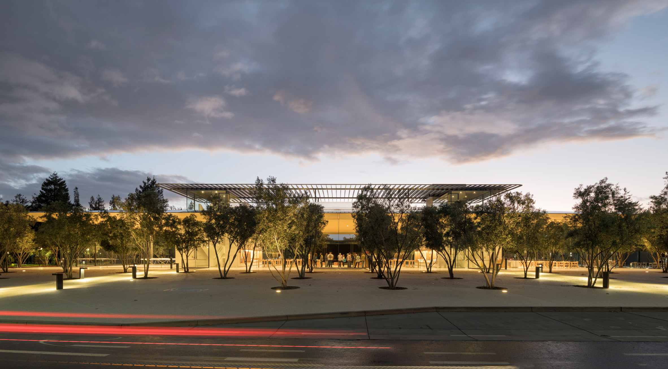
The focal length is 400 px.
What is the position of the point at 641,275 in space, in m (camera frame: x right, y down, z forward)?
(26.62, 7.85, 34.38)

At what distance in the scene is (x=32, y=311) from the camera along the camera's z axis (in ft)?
42.2

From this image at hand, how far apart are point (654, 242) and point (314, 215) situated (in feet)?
107

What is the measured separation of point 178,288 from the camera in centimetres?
2055

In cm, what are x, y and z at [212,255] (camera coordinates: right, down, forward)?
(-1322, 769, 4306)

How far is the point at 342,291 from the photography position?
731 inches

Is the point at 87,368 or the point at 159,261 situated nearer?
the point at 87,368

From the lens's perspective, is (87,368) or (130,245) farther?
(130,245)

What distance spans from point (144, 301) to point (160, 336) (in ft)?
20.9

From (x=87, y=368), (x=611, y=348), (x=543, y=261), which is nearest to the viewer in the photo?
(x=87, y=368)

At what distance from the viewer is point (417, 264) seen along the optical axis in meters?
47.0

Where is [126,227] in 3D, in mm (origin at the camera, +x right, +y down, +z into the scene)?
(-14328, 2989, 27453)

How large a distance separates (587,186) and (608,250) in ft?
12.3

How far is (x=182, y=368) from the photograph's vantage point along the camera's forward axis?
6.82m

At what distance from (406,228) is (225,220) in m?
13.1

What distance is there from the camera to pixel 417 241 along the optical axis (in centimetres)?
2164

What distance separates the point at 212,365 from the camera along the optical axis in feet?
23.0

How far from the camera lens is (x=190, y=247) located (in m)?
31.5

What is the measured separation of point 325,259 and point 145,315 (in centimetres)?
3410

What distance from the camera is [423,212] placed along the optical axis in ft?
93.9

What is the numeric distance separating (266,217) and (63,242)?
15905mm

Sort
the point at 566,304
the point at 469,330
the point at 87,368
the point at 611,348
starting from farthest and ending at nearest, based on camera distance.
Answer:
1. the point at 566,304
2. the point at 469,330
3. the point at 611,348
4. the point at 87,368

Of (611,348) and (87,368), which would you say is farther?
(611,348)
